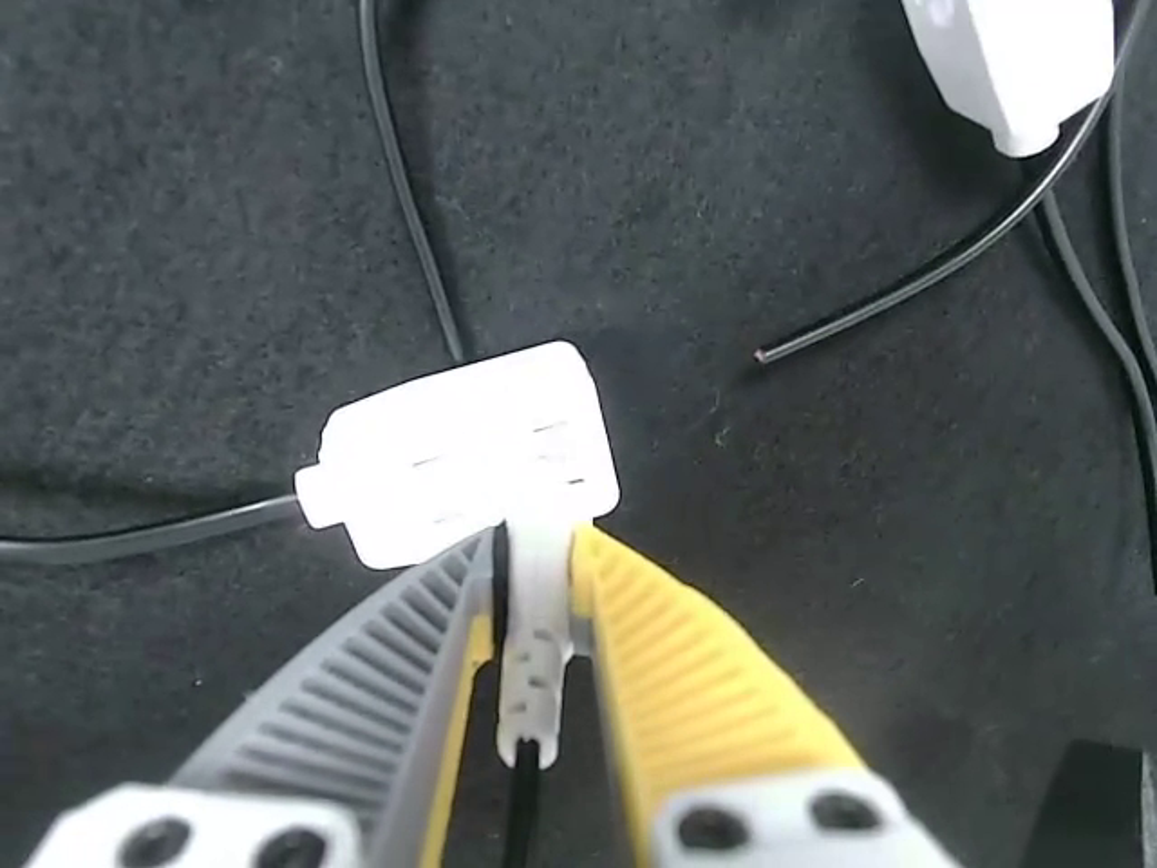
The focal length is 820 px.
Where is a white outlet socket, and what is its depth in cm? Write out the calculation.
Position in the image: (463, 454)
Edges: (299, 502), (602, 421)
Apparent size = √((602 - 299)² + (502 - 421)²) = 314 px
True size ≈ 6.0 cm
Depth = focal length × true size / apparent size = 820 × 6.0 / 314 = 15.7 cm
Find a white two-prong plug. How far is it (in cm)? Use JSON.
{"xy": [539, 635], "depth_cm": 12.5}
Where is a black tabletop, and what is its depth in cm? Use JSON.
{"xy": [814, 597], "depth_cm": 20.6}
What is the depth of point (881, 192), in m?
0.17
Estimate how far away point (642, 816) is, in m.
0.08
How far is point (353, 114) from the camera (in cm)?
14.5
